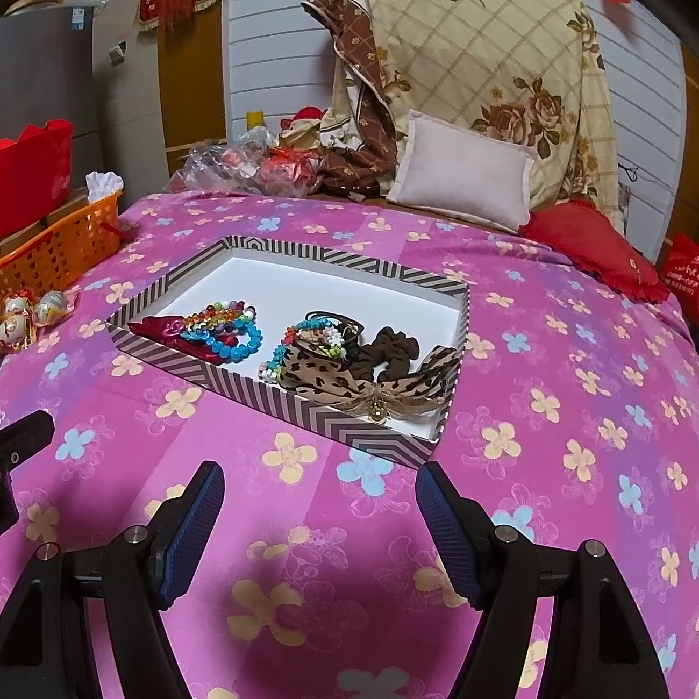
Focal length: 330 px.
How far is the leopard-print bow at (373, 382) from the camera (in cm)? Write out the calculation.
True span ~ 13.0 cm
Edges: (279, 380), (450, 385)
Span in the image = sqrt((450 - 279)**2 + (385 - 380)**2) = 171 px
Depth = focal length * true span / span in the image = 330 * 13.0 / 171 = 25.1 cm
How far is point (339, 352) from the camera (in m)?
0.27
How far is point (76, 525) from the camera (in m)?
0.18
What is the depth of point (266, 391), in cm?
22.9
